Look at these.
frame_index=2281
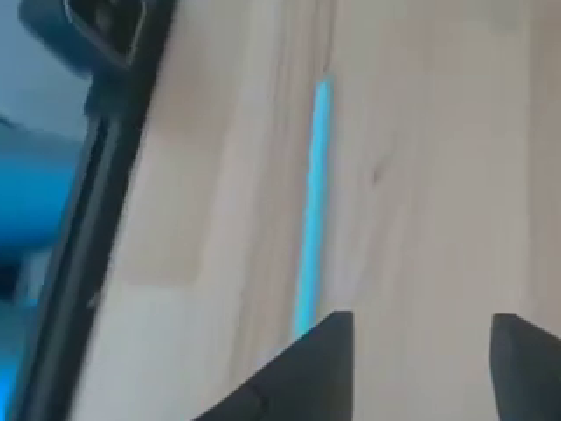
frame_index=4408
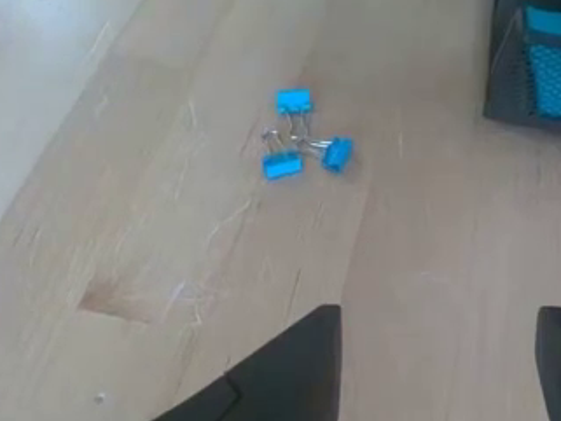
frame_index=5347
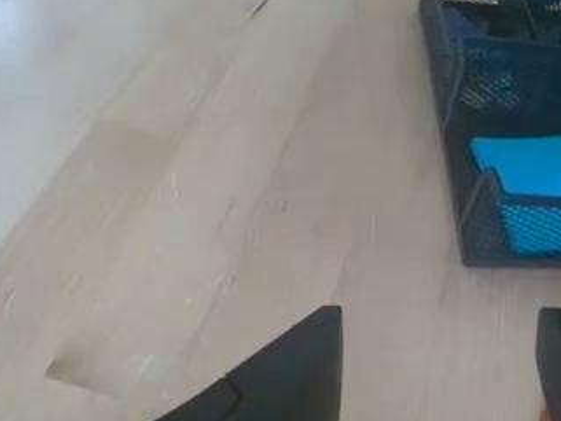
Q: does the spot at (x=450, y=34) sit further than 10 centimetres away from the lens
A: Yes
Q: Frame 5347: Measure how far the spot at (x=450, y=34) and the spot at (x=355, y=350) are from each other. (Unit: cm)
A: Somewhere around 17.9 centimetres.
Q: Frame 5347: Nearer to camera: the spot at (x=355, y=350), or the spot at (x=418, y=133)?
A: I'd say the spot at (x=355, y=350).
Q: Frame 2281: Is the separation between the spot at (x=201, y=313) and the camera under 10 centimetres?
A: No
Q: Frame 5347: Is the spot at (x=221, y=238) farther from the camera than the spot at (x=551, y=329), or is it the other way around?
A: The spot at (x=221, y=238) is farther.
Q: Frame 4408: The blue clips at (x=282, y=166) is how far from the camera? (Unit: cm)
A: Approximately 25.1 centimetres.
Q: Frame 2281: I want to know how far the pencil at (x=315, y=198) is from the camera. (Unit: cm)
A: Looks like 26.6 centimetres.
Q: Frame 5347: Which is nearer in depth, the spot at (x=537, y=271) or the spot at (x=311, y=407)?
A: Going with the spot at (x=311, y=407).
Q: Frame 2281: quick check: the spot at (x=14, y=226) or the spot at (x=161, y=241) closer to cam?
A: The spot at (x=161, y=241), it seems.
